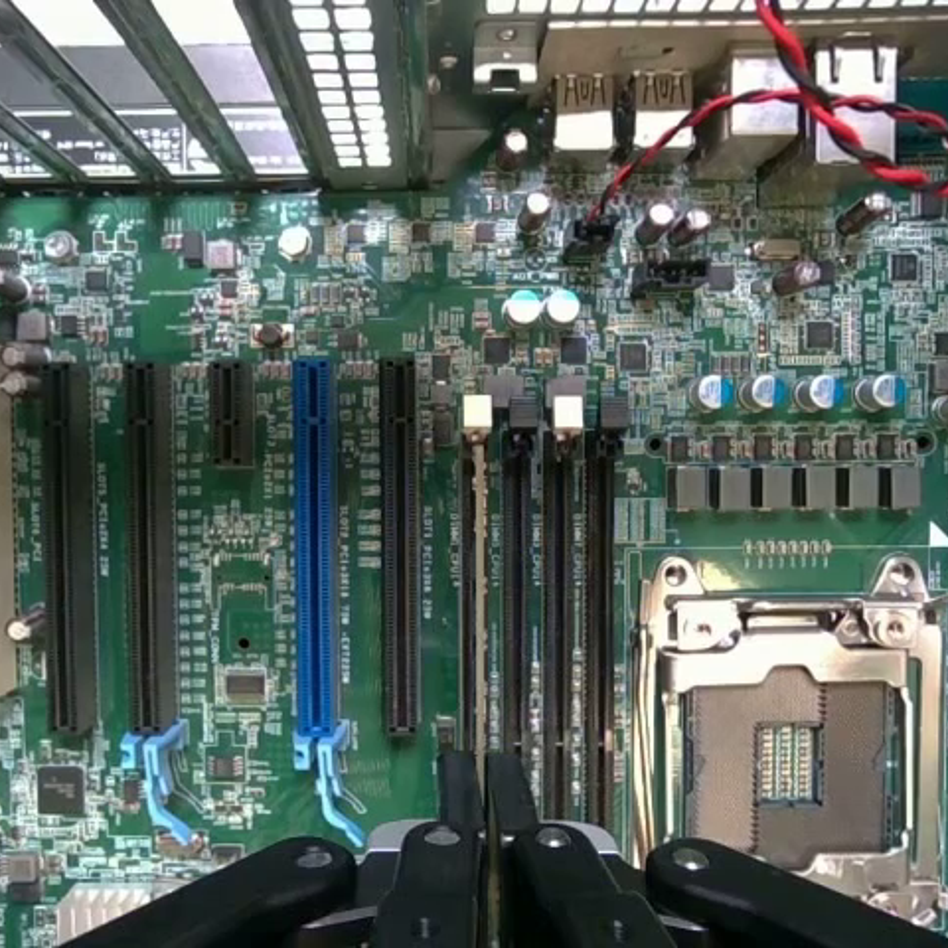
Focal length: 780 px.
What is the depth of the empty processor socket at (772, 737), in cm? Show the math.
True span ≈ 7.3 cm
Endpoints: (650, 738), (940, 736)
Apparent span = √((940 − 650)² + (738 − 736)²) = 290 px
Distance = focal length × true span / apparent span = 780 × 7.3 / 290 = 19.6 cm
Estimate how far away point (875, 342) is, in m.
0.192
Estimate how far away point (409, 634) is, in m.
0.193
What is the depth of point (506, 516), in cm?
19.3
